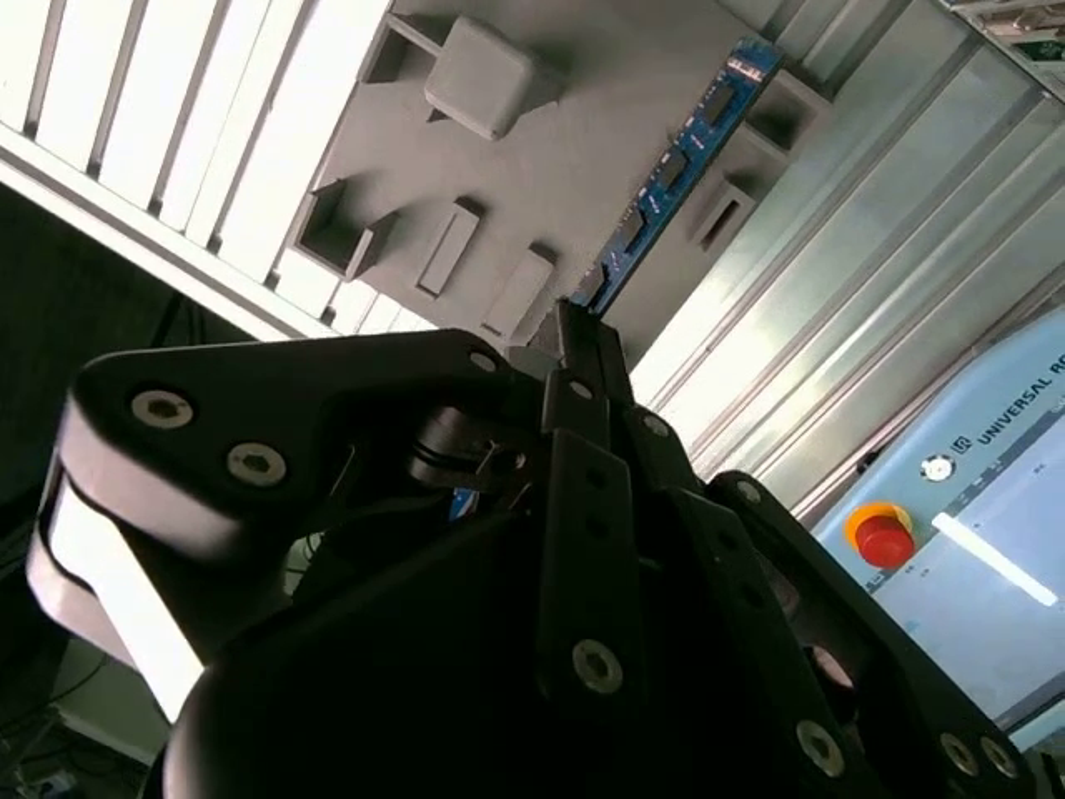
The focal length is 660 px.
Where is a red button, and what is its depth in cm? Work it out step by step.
Location: (882, 536)
Opposite edges: (856, 542), (914, 542)
Size in the image = 914 - 856 = 58 px
Physical size: about 3.0 cm
Depth = focal length * physical size / size in the image = 660 * 3.0 / 58 = 34.1 cm
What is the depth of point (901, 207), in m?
0.335
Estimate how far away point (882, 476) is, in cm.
36.9
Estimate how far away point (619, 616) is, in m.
0.074
